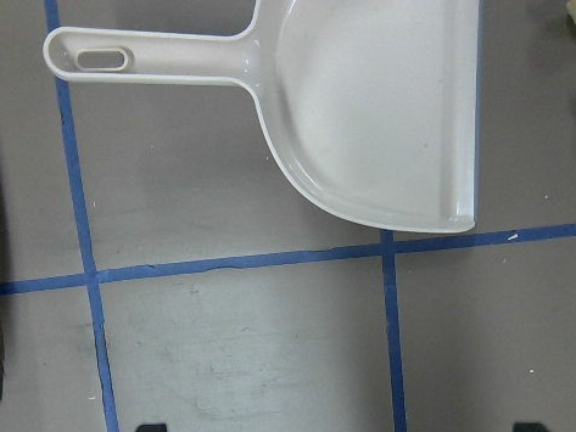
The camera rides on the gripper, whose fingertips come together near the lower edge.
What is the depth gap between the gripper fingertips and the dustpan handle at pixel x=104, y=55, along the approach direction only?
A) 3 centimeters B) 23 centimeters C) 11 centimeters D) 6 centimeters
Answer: B
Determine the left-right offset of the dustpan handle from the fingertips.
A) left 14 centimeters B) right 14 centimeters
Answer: A
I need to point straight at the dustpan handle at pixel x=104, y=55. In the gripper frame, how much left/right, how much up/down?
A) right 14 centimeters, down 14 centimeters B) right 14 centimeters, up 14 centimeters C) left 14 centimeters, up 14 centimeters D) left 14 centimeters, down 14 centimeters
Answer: C
